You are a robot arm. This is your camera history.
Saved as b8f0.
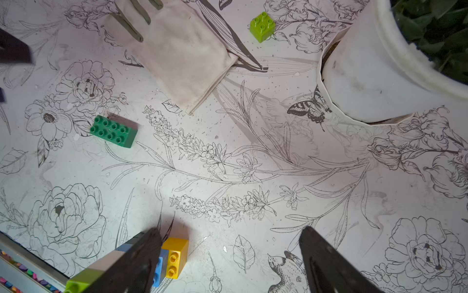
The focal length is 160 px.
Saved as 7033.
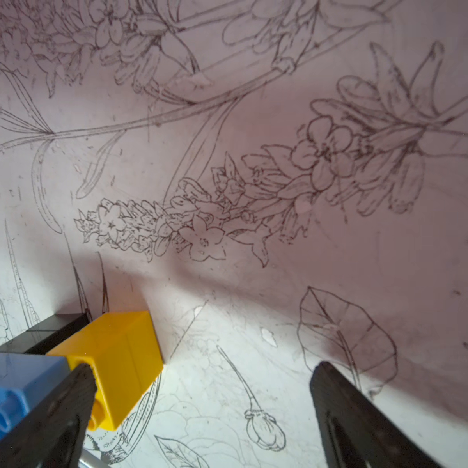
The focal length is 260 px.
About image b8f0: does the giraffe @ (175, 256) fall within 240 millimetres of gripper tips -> Yes.
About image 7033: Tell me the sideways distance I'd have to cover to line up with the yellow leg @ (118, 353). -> Left: 39 millimetres.
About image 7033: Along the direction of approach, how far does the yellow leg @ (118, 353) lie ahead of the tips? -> 20 millimetres.
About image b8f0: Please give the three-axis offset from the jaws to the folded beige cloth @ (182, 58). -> Left: 89 millimetres; up: 84 millimetres; forward: 264 millimetres.
